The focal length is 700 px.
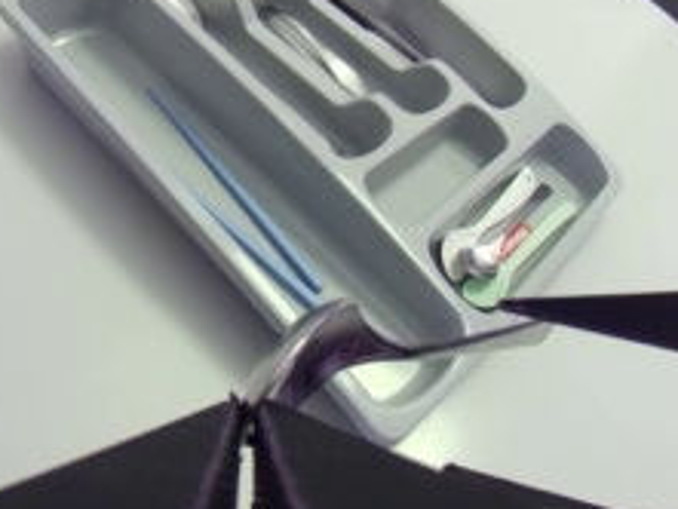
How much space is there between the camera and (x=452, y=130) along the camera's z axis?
0.46 meters

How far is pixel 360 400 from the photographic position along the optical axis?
0.33 metres

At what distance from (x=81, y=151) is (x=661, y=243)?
1.401ft

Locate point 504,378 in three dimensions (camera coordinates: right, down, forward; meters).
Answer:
(0.099, 0.073, 0.400)

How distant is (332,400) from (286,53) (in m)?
0.24

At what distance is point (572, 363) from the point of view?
0.42 metres

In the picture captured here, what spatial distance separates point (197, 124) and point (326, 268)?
0.13 m

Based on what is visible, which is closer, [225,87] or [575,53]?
[225,87]

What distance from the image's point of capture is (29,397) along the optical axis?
31.5 cm

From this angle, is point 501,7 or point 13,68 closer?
point 13,68

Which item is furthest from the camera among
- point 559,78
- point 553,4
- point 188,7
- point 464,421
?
point 553,4

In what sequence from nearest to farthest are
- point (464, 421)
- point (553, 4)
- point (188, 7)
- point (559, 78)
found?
point (464, 421), point (188, 7), point (559, 78), point (553, 4)

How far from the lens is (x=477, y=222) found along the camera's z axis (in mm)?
443

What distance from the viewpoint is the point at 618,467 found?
0.39 metres

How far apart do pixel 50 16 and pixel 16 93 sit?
59 mm

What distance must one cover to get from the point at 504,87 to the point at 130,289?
0.31 meters

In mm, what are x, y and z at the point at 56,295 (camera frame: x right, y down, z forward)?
(-149, 23, 348)

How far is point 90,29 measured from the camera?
449 mm

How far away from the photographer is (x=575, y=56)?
60.8 cm

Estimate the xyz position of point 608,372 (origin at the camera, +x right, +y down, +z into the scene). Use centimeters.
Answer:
(17.7, 7.6, 42.5)

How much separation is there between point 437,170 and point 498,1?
0.854 feet

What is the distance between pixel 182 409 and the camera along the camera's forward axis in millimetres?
335

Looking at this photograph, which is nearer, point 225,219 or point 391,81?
point 225,219
